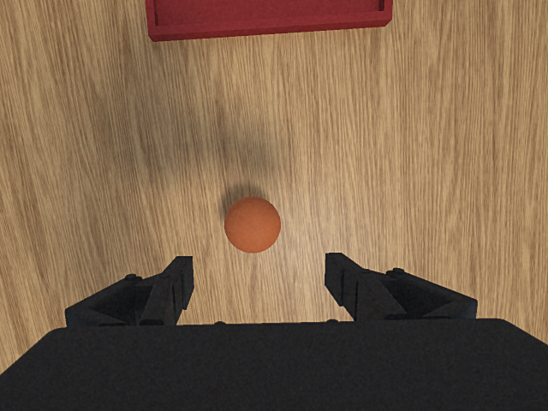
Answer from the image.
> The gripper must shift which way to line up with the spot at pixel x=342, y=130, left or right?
Right.
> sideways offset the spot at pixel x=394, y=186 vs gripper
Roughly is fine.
Right by 15 cm.
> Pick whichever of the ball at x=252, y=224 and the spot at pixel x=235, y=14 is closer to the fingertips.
The ball at x=252, y=224.
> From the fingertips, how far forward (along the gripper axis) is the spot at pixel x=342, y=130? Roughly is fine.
13 cm.
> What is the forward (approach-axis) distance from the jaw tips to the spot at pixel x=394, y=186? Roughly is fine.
13 cm.
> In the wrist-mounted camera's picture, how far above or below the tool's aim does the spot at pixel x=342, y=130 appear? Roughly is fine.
Up by 9 cm.
